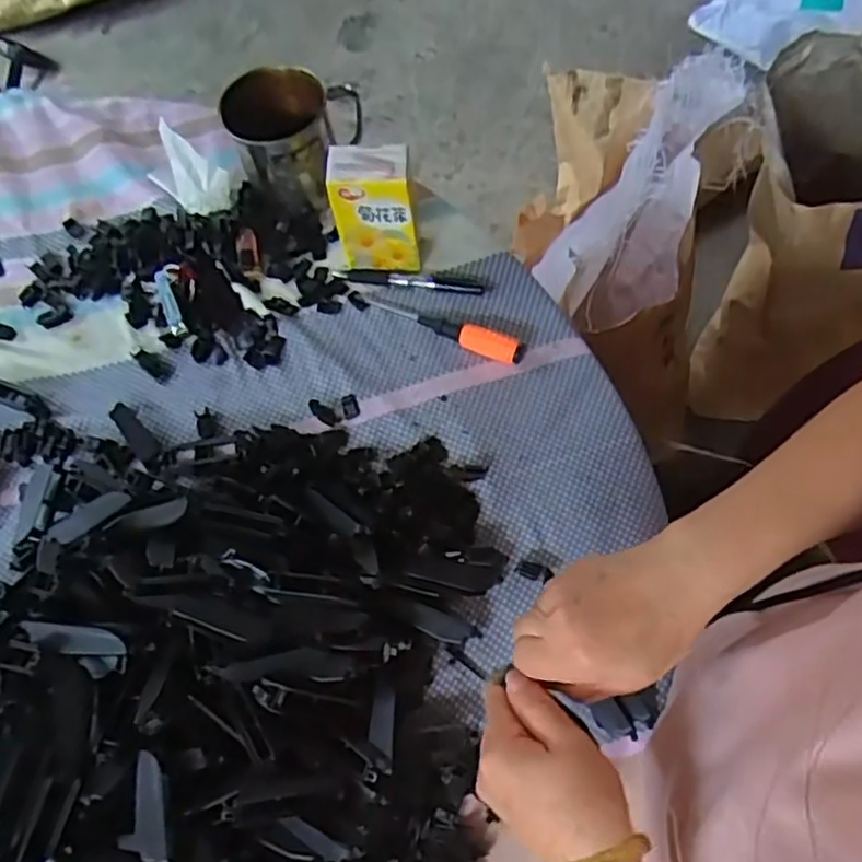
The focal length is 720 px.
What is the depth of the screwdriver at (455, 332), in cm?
61.7
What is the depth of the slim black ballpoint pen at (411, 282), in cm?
64.4
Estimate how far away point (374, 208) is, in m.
0.59
